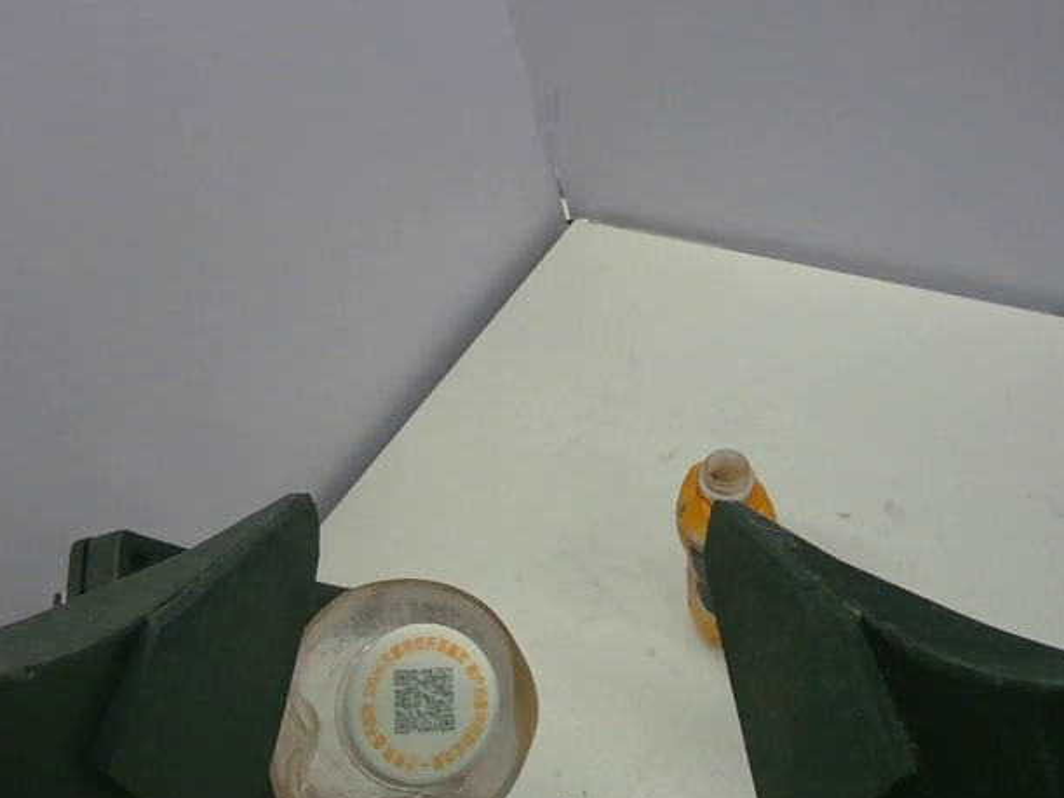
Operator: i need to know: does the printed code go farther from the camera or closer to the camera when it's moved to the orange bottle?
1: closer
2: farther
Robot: 2
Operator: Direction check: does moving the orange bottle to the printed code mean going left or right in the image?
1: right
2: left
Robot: 2
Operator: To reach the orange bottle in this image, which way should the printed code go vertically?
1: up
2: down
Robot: 1
